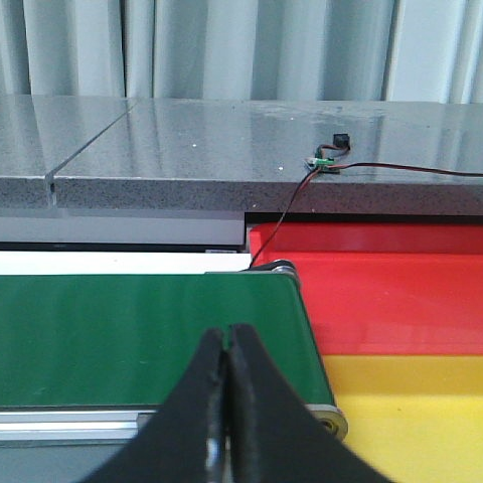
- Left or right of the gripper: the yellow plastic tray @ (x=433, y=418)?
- Right
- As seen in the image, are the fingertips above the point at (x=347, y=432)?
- Yes
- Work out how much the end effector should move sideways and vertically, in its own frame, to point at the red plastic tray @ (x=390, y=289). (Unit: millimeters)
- Right by 167 mm, then down by 170 mm
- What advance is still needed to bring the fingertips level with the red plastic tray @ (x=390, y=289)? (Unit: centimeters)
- 37.0 cm
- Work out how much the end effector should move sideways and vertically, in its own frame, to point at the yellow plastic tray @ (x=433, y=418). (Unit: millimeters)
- Right by 143 mm, then down by 179 mm
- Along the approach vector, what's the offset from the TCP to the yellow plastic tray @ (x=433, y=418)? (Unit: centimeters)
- 18.9 cm
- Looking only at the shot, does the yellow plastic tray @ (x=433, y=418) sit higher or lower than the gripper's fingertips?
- Lower
